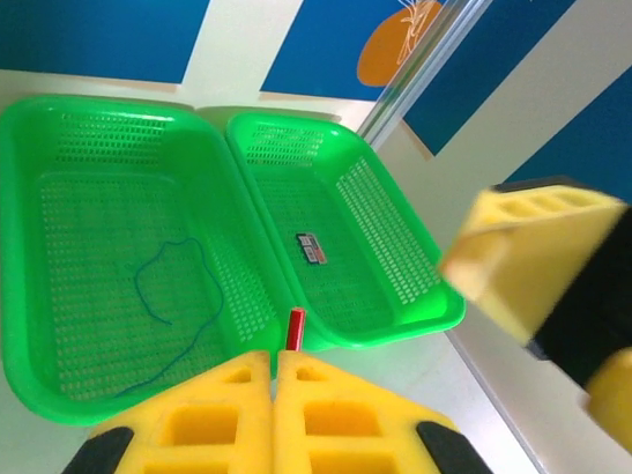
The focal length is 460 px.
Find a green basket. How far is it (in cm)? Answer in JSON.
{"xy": [317, 179], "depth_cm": 78.7}
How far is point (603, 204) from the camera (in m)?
0.141
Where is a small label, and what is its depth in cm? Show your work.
Pixel: (309, 243)
Edge pixels: (304, 234), (319, 264)
Size in the image = √((319 − 304)² + (264 − 234)²) = 34 px
Physical size ≈ 5.1 cm
Depth = focal length × physical size ÷ size in the image = 460 × 5.1 ÷ 34 = 69.0 cm
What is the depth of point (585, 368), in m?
0.155
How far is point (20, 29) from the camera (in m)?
0.456
